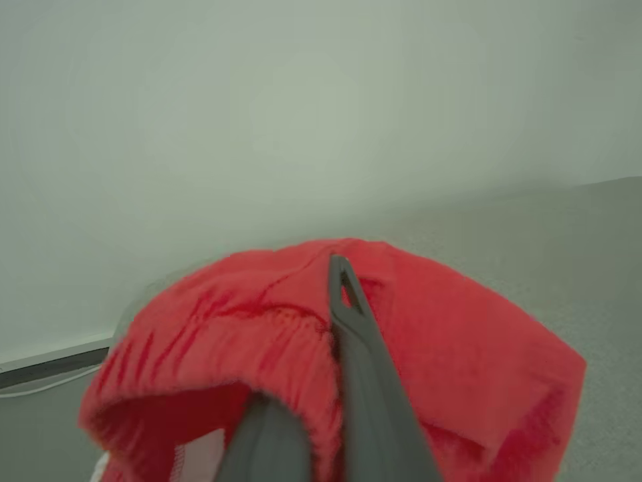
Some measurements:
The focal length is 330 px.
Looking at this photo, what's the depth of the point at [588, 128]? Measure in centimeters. That's 54.2 centimeters.
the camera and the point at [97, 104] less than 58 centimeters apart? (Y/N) Y.
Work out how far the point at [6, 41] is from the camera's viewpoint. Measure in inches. It's roughly 10.4 inches from the lens.
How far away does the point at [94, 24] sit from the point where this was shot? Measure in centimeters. 28.1 centimeters.
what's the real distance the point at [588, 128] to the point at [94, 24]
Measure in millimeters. Somewhere around 699 millimeters.
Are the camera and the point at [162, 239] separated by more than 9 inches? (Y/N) Y.
